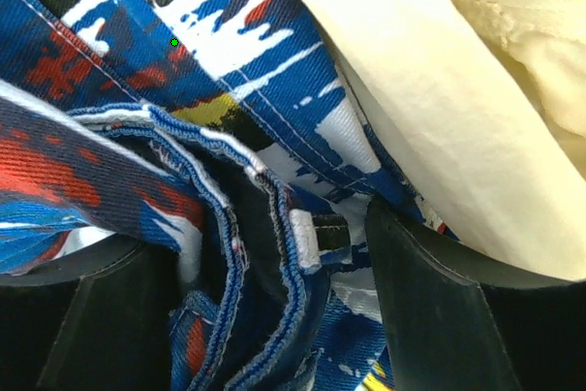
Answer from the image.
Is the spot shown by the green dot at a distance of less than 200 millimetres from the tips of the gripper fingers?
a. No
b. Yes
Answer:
b
